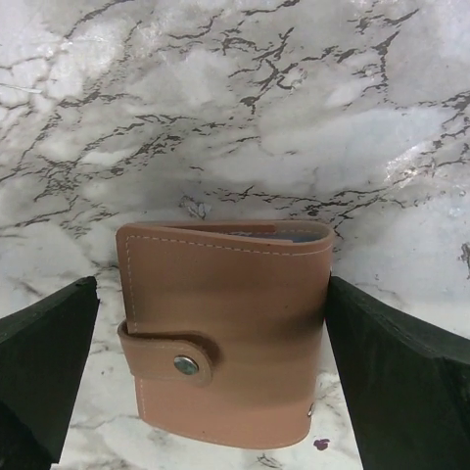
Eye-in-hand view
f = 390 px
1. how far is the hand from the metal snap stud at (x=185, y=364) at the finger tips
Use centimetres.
About 3.1 centimeters.
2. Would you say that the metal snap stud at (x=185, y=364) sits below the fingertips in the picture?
Yes.
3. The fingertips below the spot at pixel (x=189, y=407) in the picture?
No.
